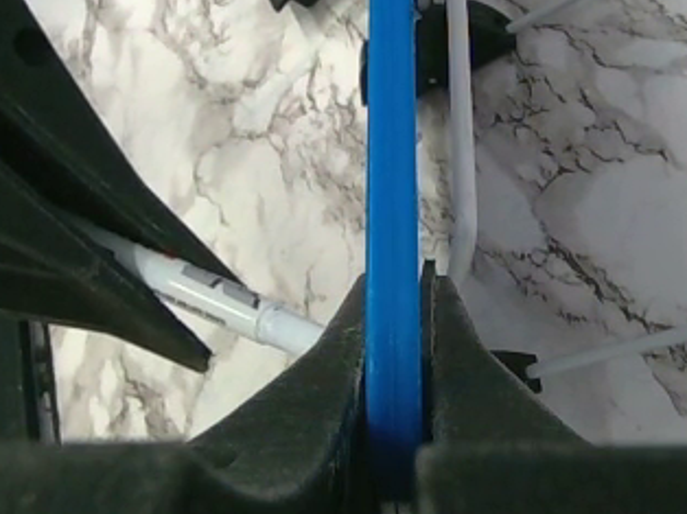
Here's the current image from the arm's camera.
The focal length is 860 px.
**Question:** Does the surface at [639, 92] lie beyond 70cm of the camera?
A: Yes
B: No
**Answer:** B

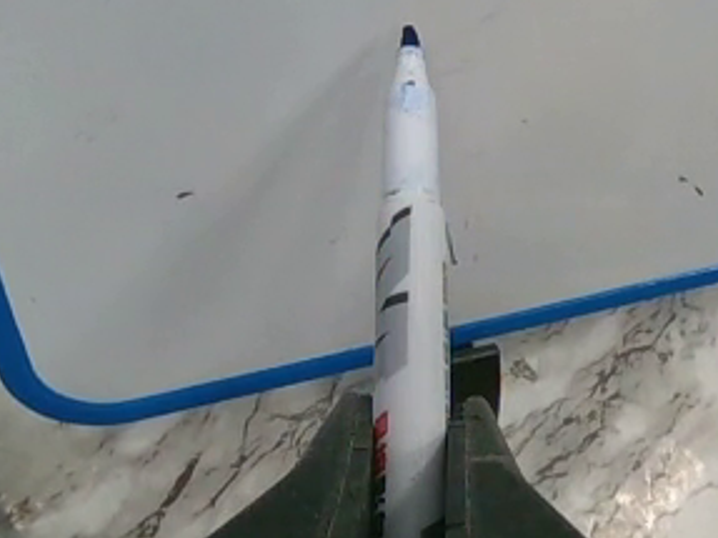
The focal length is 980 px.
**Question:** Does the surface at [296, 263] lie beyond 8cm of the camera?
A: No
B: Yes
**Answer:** B

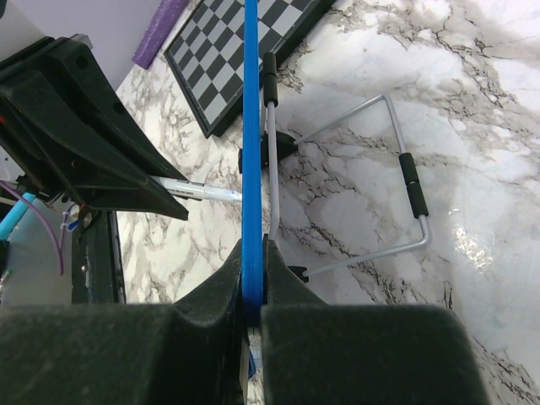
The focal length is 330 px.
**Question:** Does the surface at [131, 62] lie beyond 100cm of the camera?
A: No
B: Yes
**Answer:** A

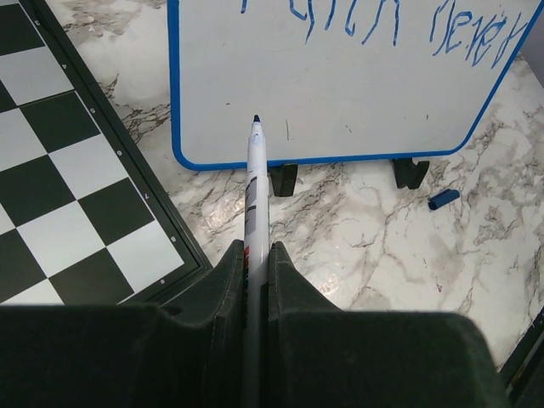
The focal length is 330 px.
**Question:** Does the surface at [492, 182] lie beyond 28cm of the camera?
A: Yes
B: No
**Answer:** A

